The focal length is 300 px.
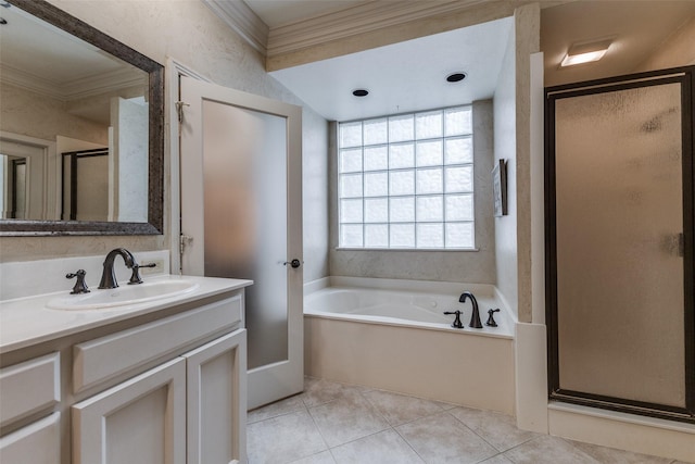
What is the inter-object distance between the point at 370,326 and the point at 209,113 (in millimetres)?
1740

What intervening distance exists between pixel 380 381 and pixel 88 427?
1.74m

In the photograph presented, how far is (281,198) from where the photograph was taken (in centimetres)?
204

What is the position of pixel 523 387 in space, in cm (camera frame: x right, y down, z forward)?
(101, 89, 169)

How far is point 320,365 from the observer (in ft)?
7.50

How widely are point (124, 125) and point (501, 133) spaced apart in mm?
2484

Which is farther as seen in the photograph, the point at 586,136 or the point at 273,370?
the point at 273,370

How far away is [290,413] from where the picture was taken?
185 centimetres

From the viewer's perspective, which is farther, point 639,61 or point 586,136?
point 639,61

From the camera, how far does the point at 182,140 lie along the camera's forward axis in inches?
65.3

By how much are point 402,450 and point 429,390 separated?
538 mm

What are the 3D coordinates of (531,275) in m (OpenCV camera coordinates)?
(1.05, 0.25, 1.69)

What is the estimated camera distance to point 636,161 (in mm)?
1542

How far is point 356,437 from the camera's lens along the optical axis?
1.63 meters

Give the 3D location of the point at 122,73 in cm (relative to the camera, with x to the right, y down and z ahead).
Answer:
(-107, -75, 141)

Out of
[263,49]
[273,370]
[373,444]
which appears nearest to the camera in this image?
[373,444]

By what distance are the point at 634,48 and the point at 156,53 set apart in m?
3.08

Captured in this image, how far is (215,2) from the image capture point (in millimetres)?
1860

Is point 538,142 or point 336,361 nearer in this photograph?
point 538,142

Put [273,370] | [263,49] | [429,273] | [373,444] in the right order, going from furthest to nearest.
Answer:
[429,273], [263,49], [273,370], [373,444]

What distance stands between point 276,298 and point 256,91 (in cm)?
159

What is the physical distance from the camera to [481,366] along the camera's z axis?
1869 mm

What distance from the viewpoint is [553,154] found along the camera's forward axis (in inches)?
65.2
